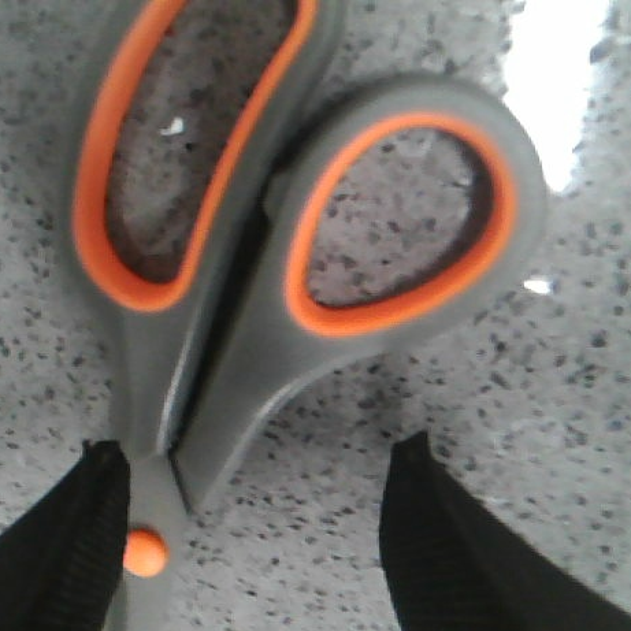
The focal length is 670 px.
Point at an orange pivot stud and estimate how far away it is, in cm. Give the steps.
Position in the image: (145, 552)
Endpoints: (142, 577), (151, 528)
Apparent span = sqrt((151 - 142)**2 + (577 - 528)**2) = 50 px
Real span ~ 1.1 cm
Depth = focal length * real span / apparent span = 670 * 1.1 / 50 = 14.7 cm
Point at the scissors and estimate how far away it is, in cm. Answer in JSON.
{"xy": [232, 233], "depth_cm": 11.1}
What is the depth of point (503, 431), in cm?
12.5
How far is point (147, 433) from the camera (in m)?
0.125
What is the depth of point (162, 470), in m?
0.128
